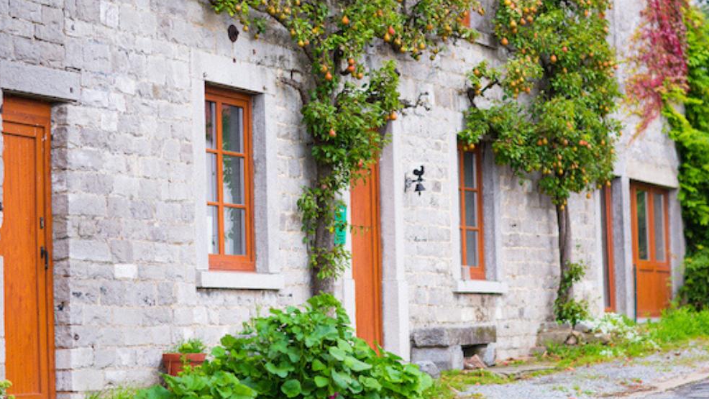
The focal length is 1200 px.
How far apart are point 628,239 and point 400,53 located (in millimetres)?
5767

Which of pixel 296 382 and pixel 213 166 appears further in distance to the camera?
pixel 213 166

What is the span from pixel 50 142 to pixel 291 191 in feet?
8.39

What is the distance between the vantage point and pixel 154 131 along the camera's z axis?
9075 millimetres

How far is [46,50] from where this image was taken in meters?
8.30

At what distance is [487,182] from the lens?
43.4 ft

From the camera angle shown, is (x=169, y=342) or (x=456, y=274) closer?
(x=169, y=342)

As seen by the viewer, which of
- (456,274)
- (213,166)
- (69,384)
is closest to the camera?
(69,384)

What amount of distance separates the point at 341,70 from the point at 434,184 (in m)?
1.95

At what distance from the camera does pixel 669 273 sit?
1746 centimetres

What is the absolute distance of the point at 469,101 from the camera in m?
12.8

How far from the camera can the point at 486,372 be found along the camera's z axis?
11581mm

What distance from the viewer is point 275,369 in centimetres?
832

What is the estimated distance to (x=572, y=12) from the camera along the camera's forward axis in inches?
567

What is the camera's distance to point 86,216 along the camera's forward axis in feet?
27.7

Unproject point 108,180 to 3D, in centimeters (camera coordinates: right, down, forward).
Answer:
(-177, -13, 865)

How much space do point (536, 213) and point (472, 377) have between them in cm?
313

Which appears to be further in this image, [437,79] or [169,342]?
[437,79]

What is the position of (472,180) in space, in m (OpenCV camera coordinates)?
(1.30, -0.21, 13.14)

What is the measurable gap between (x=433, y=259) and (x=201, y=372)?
13.4 feet

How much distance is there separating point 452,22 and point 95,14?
4373mm

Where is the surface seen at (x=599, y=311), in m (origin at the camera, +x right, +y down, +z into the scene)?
(3.06, 1.40, 14.96)

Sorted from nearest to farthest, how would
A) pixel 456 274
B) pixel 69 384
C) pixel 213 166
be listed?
1. pixel 69 384
2. pixel 213 166
3. pixel 456 274
